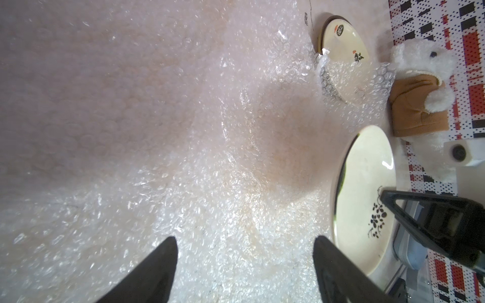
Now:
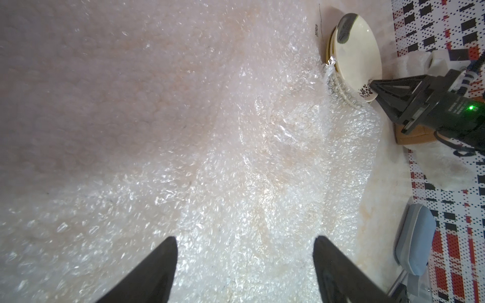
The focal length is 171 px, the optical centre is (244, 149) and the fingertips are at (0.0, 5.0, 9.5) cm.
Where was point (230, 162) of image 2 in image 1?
[212, 160]
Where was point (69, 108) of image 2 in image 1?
[22, 107]
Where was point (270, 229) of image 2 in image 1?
[259, 229]
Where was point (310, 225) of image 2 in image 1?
[302, 223]
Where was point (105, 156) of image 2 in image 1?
[67, 159]
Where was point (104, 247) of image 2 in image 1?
[71, 258]
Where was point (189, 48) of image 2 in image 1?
[163, 39]
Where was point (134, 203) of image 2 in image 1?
[103, 209]
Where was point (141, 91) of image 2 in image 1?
[108, 86]
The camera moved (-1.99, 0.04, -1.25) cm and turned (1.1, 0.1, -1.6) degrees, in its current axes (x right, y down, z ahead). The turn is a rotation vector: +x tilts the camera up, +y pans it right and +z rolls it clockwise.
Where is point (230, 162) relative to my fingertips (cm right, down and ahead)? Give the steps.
In image 1: (212, 160)
Lens distortion: small
Corrected for the turn = (212, 160) rotated by (-1.1, -0.1, 1.6) degrees = (211, 162)
Disparity in x = 211 - 230 = -19 px
Pixels from centre = 211 - 244 = -33 px
Depth = (focal length * move right - pixels from centre * move ahead) / disparity = (171 * (-1.99) - (-33) * (-1.25)) / (-19) = (-340.29 - 41.25) / (-19) = -381.54 / (-19) = 20.1 cm
Right of the camera = (x - centre x) * depth / focal length = (230 - 244) * 20.1 / 171 = -1.6 cm
Down from the camera = (y - centre y) * depth / focal length = (162 - 149) * 20.1 / 171 = 1.5 cm
Offset = (right, down, depth) - fingertips = (-1.6, 1.5, 20.1) - (0.0, 5.0, 9.5) = (-1.6, -3.5, 10.6) cm
Between the fingers? no
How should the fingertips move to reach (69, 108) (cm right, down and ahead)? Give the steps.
In image 1: (22, 107)
Lens distortion: small
Corrected for the turn = (22, 107) rotated by (-1.1, -0.1, 1.6) degrees = (23, 104)
Disparity in x = 23 - 69 = -46 px
Pixels from centre = 23 - 244 = -221 px
Depth = (focal length * move right - pixels from centre * move ahead) / disparity = (171 * (-1.99) - (-221) * (-1.25)) / (-46) = (-340.29 - 276.25) / (-46) = -616.54 / (-46) = 13.4 cm
Right of the camera = (x - centre x) * depth / focal length = (69 - 244) * 13.4 / 171 = -13.7 cm
Down from the camera = (y - centre y) * depth / focal length = (108 - 149) * 13.4 / 171 = -3.2 cm
Offset = (right, down, depth) - fingertips = (-13.7, -3.2, 13.4) - (0.0, 5.0, 9.5) = (-13.7, -8.2, 3.9) cm
Between the fingers? no
